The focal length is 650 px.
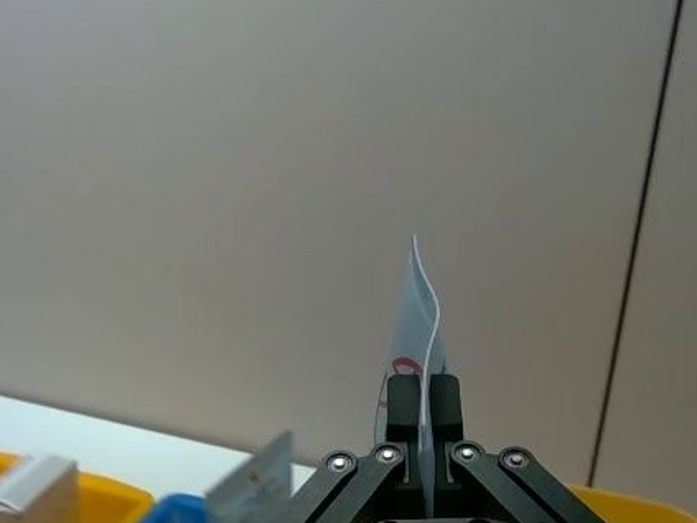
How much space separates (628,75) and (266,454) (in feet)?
1.140

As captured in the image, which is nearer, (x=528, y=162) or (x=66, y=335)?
(x=528, y=162)

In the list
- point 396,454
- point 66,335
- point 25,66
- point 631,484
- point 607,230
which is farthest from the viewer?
point 66,335

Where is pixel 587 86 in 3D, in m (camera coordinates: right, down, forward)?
(0.169, -0.123, 0.455)

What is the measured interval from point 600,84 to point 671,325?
19.0cm

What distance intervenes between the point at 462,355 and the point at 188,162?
288 mm

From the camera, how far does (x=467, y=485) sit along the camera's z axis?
0.473 ft

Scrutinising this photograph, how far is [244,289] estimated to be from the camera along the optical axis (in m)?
0.598

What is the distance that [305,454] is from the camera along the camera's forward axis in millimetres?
632

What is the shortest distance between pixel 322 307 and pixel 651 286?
274mm

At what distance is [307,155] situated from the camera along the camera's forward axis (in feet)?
1.769

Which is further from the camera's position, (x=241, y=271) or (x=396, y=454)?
(x=241, y=271)

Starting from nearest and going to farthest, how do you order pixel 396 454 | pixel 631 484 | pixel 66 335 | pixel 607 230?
pixel 396 454 → pixel 607 230 → pixel 631 484 → pixel 66 335

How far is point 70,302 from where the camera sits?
0.672 meters

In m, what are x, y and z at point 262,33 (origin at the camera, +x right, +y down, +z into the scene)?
(-0.065, -0.176, 0.522)

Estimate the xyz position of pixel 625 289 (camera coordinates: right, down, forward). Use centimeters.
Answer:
(21.4, 2.2, 48.6)

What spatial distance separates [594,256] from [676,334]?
0.090 meters

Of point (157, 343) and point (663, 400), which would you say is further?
point (157, 343)

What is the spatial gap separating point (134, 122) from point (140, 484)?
0.329 metres

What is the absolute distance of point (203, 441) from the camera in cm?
67.2

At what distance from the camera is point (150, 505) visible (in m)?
0.477

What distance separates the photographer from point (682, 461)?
50.9cm

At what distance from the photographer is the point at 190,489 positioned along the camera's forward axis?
599mm
